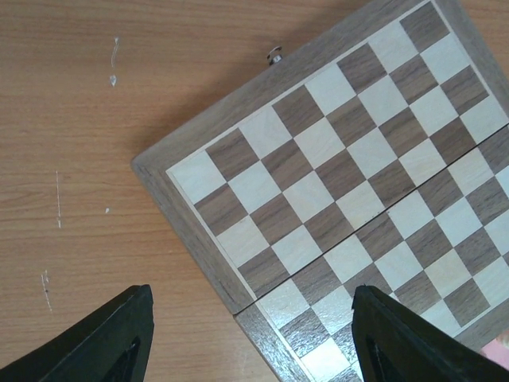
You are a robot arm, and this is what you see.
Operator: Would the gripper have to move left or right to meet the checked chessboard at (x=361, y=174)? Format: JSON
Robot: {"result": "right"}
Operator: Tool tip moves 30 cm along its heading. Still short of the checked chessboard at (x=361, y=174) afterwards? Format: JSON
Robot: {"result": false}
